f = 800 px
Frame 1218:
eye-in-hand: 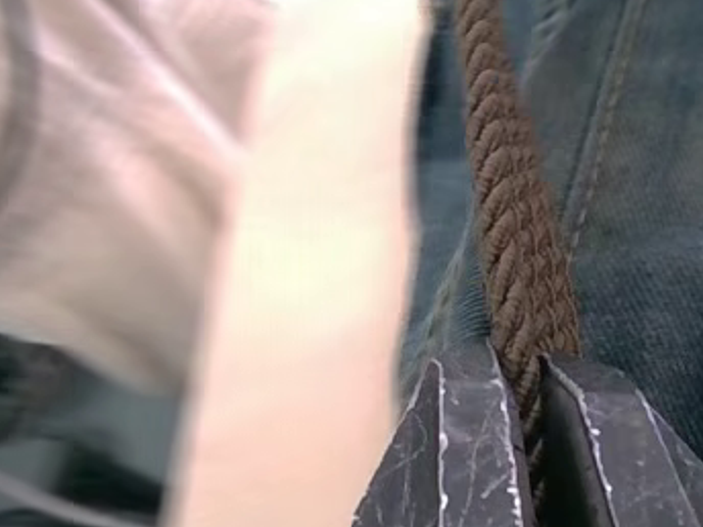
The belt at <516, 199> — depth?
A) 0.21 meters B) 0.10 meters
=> B
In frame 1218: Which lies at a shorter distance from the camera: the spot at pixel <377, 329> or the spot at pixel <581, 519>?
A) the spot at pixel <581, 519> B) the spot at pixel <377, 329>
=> A
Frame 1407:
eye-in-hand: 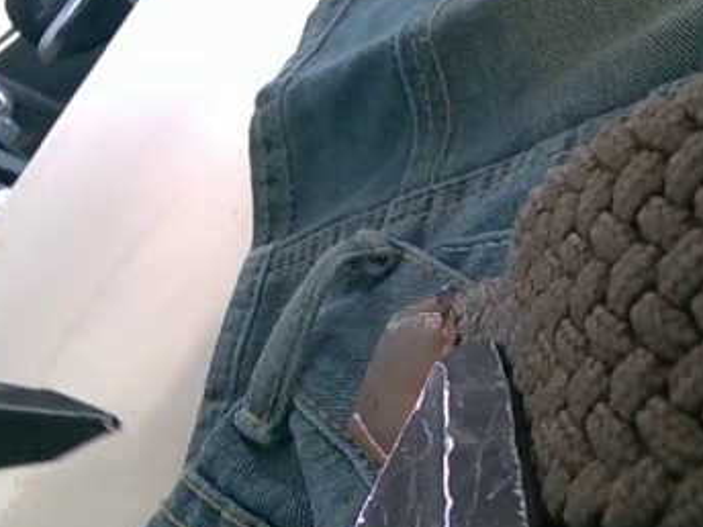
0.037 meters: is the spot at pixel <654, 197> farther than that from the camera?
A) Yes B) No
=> A
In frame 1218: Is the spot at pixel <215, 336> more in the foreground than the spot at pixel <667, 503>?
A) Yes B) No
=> B
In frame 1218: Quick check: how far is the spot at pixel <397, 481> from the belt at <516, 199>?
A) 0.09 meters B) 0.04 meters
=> B
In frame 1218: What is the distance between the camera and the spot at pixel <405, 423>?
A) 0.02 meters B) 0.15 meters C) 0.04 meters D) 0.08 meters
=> D
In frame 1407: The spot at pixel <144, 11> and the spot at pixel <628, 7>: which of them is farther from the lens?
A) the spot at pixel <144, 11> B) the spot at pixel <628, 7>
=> A
